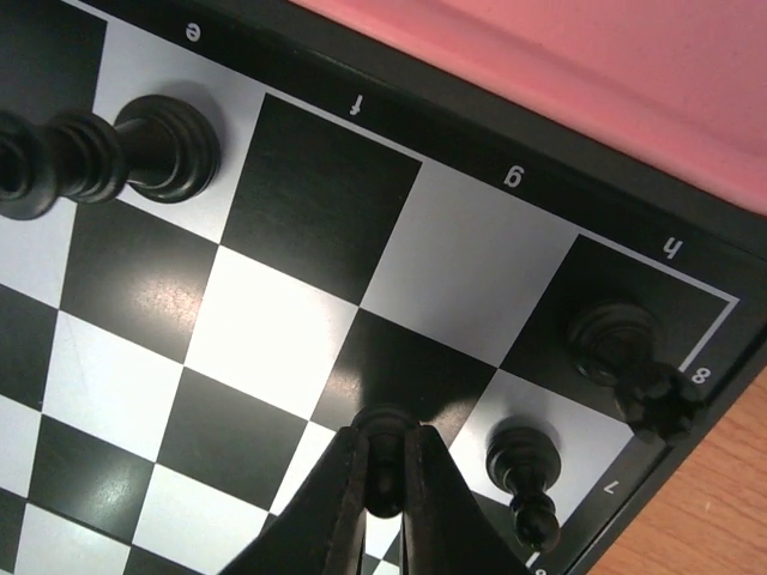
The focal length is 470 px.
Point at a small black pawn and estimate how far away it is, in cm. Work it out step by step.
Location: (523, 458)
Edges: (523, 428), (523, 544)
Size in the image = 544 - 428 = 116 px
True size ≈ 2.4 cm
Distance = focal length × true size / size in the image = 470 × 2.4 / 116 = 9.7 cm
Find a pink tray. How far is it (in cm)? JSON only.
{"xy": [662, 78], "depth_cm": 8.8}
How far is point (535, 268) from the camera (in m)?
0.090
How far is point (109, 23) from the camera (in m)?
0.085
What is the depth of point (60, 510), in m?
0.130
